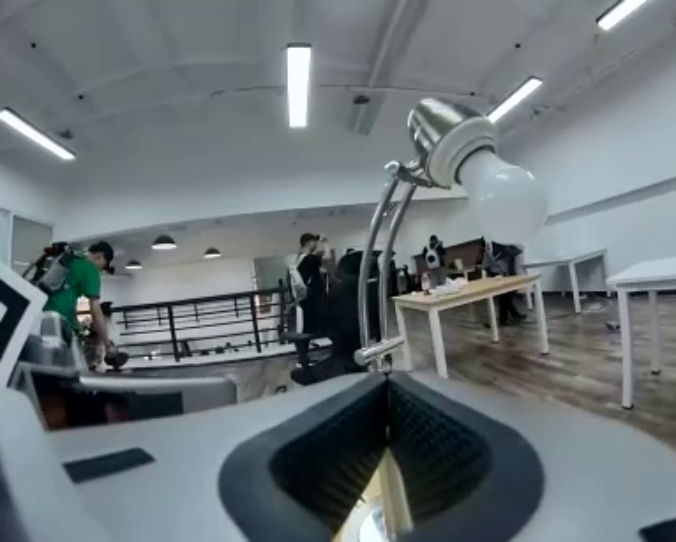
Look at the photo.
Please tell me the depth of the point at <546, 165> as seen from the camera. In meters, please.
3.28 m.

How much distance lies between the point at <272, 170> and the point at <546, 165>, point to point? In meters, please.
4.42 m.

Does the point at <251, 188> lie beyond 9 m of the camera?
No.

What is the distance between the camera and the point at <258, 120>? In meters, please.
3.87 m.

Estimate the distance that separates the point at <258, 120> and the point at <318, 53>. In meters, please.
1.66 m.

